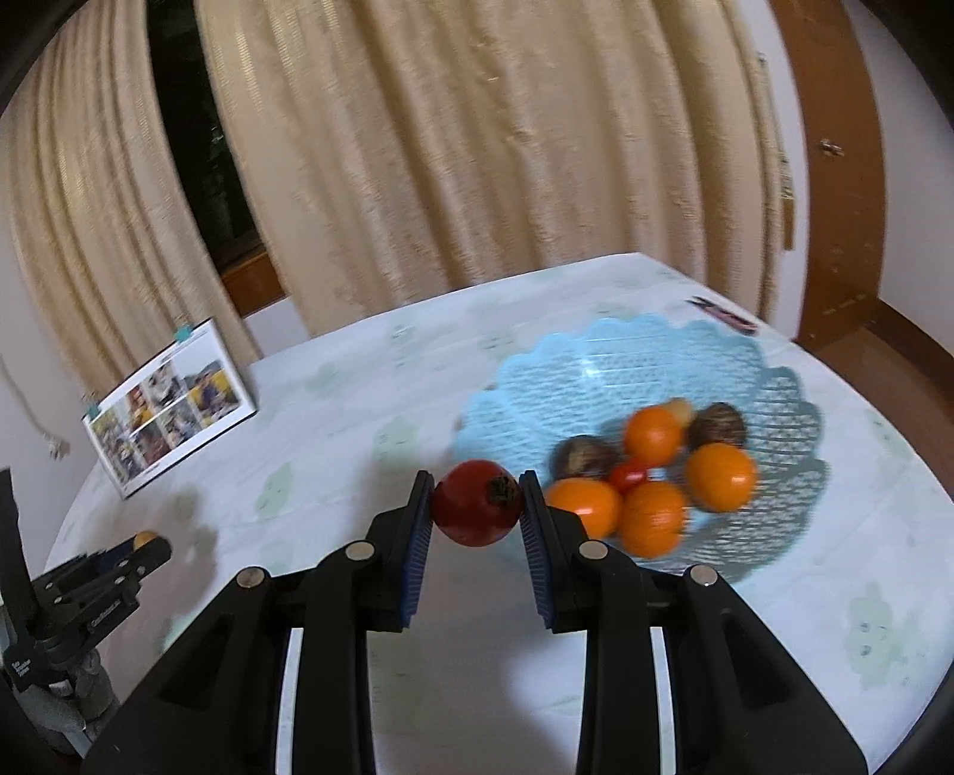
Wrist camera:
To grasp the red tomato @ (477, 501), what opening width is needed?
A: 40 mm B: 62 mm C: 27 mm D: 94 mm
C
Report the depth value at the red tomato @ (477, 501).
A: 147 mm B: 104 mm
B
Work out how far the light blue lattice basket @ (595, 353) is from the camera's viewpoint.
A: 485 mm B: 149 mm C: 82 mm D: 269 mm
D
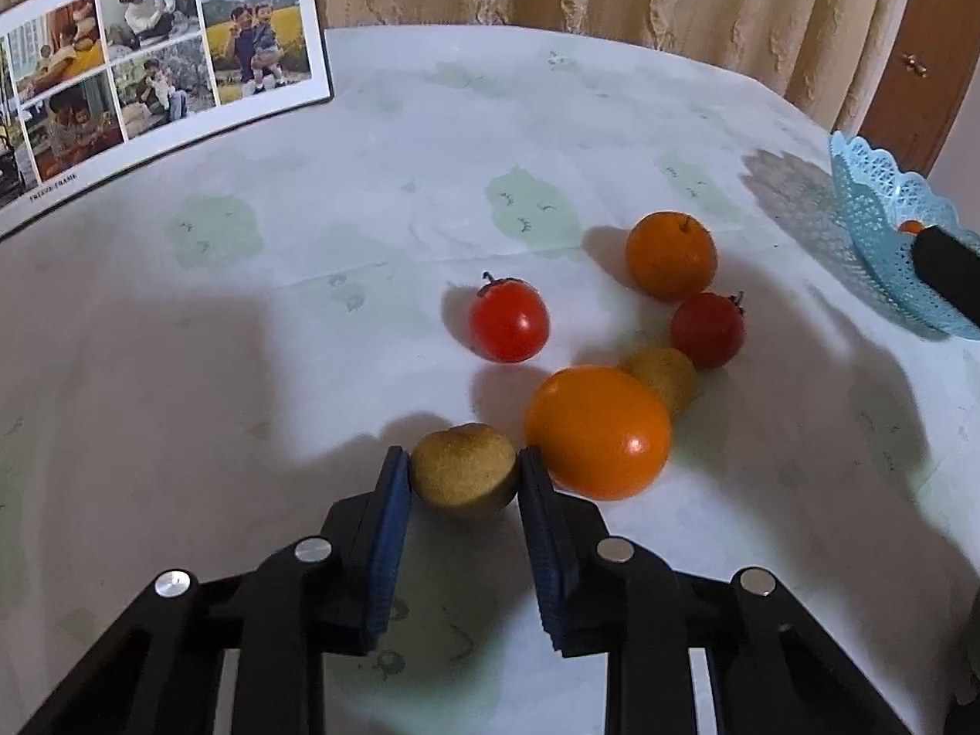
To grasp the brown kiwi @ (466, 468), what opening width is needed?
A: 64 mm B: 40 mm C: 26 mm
C
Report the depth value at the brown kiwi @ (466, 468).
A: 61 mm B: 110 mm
B
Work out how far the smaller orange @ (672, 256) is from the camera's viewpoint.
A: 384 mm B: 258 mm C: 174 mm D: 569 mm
C
